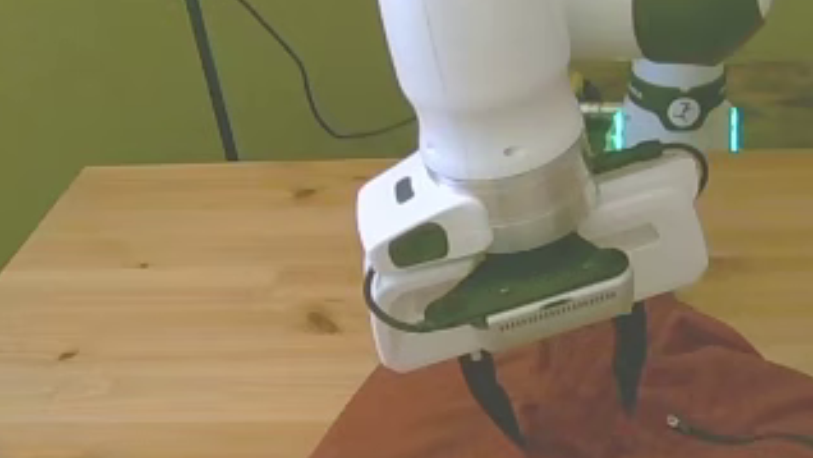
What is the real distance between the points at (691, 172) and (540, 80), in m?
0.132
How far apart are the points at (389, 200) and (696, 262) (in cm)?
18.2
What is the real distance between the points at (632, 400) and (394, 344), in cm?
16.8
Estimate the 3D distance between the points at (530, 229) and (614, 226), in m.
0.066
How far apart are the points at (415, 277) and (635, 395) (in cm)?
18.6
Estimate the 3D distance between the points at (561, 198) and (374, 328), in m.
0.132
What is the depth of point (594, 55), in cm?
54.0
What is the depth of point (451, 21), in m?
0.447
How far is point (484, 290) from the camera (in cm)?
56.0
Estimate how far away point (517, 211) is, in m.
0.505
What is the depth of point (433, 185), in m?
0.520
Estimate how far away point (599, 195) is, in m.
0.549
